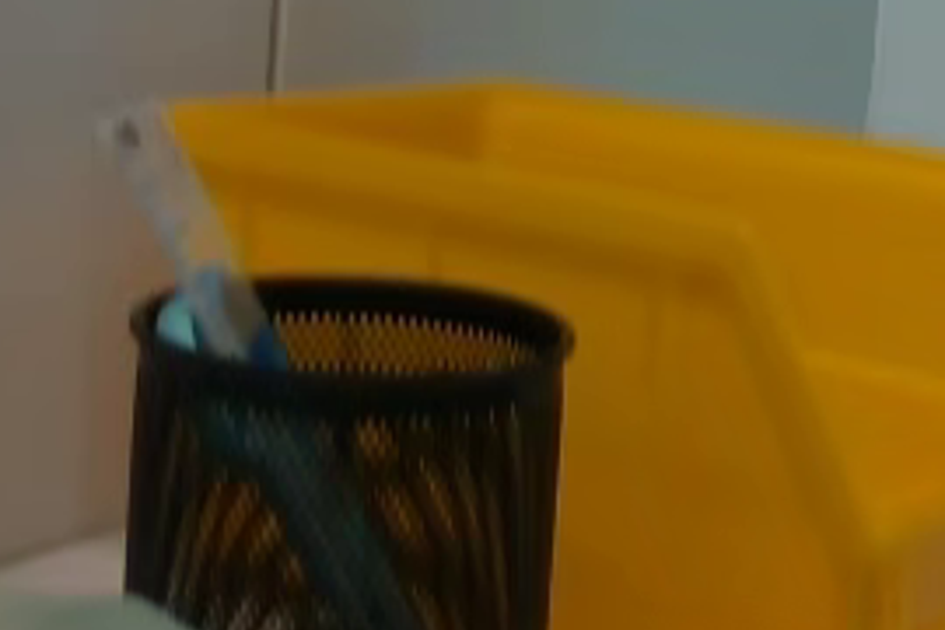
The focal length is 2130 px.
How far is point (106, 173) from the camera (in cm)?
56.7
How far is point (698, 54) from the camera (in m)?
0.821
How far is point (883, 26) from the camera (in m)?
0.951
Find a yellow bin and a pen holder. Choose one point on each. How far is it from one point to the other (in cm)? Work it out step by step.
Yellow bin: pixel (876, 379), depth ≈ 56.7 cm
Pen holder: pixel (348, 491), depth ≈ 36.6 cm
Gap across the image ≈ 11.7 cm
Depth gap = 56.7 - 36.6 = 20.1 cm
Total distance = √(gap across the image² + depth gap²) = √(11.7² + 20.1²) = 23.3 cm
